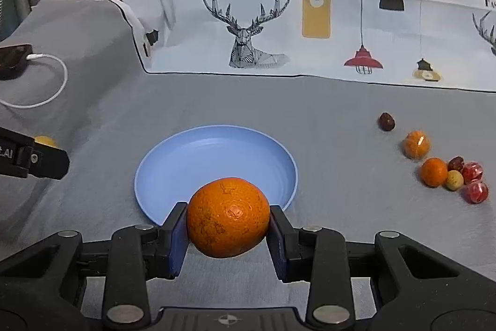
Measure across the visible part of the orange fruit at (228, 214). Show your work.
Physical span ≈ 3.0 cm
Endpoints: (228, 178), (228, 257)
Apparent span = 257 − 178 = 79 px
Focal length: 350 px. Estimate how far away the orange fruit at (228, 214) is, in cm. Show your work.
Distance from the camera = focal length × physical span / apparent span = 350 × 3.0 / 79 = 13.3 cm
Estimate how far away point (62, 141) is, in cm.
46.3
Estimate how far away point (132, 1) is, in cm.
66.0
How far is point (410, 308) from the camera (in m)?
0.06
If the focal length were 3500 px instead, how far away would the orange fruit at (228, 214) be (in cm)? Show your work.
Distance from the camera = focal length × physical span / apparent span = 3500 × 3.0 / 79 = 132.9 cm
